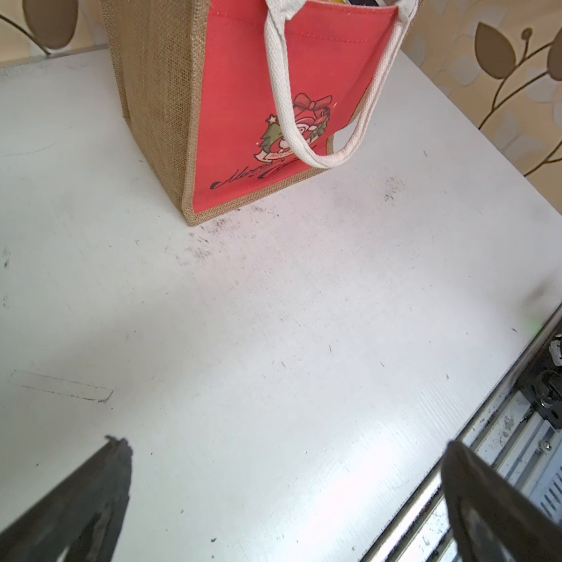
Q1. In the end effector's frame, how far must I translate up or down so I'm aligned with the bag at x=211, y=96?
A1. 98 millimeters up

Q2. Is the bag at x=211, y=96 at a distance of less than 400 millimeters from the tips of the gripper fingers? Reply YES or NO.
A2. YES

